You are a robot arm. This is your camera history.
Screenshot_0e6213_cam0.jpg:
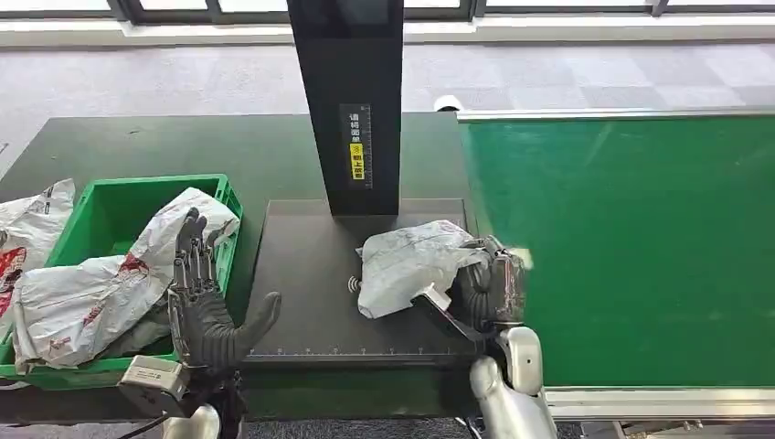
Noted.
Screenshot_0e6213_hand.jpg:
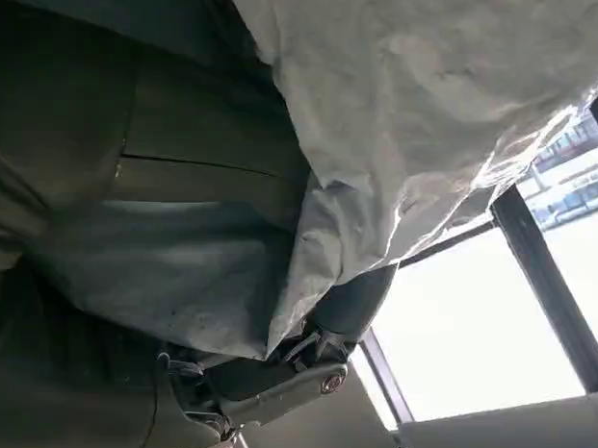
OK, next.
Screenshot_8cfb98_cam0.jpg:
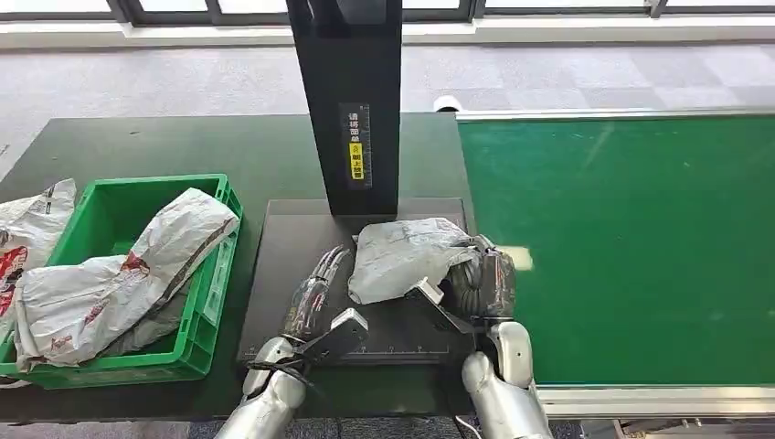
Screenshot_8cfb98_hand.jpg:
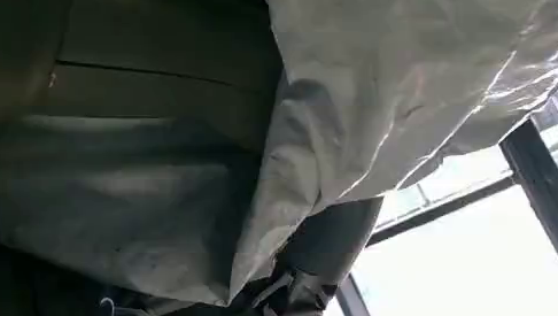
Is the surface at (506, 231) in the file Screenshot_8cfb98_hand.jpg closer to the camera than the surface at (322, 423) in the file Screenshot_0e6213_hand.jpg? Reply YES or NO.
YES
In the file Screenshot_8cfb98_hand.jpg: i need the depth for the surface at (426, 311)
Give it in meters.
2.5 m
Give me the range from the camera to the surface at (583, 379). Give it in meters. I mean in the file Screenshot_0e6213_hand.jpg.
2.0 m
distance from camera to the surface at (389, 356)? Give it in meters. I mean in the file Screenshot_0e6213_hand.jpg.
2.7 m
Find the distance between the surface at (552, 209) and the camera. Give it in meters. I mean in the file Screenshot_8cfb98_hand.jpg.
2.1 m
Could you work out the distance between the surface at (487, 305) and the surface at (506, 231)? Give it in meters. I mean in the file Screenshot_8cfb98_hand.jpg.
0.4 m
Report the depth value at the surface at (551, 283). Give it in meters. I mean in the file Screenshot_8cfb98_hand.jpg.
2.2 m
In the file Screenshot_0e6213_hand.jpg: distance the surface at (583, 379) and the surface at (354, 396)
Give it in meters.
1.3 m
